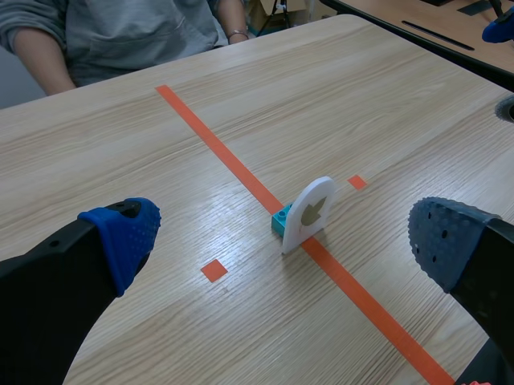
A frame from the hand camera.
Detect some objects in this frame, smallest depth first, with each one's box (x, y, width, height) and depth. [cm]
white arrow sign: [282, 176, 55, 77]; 30.7 cm
teal toy block: [271, 204, 21, 33]; 33.6 cm

